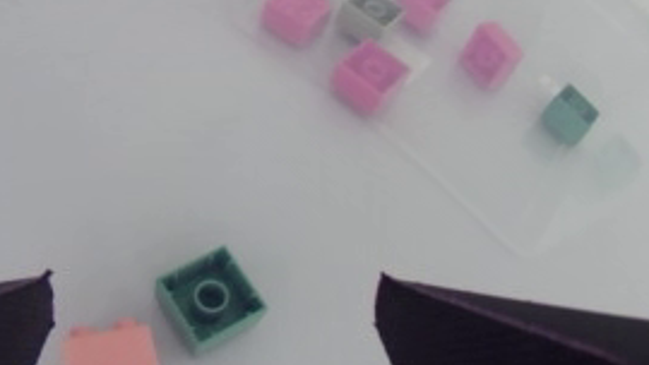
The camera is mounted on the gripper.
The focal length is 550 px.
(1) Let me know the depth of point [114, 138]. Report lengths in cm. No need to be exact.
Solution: 25
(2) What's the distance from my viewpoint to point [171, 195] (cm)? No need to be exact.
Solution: 24
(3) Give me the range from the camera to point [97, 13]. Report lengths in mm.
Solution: 294
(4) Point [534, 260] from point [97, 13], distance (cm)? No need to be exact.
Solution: 29
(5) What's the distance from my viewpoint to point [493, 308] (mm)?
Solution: 74
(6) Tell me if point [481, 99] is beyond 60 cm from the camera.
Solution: No
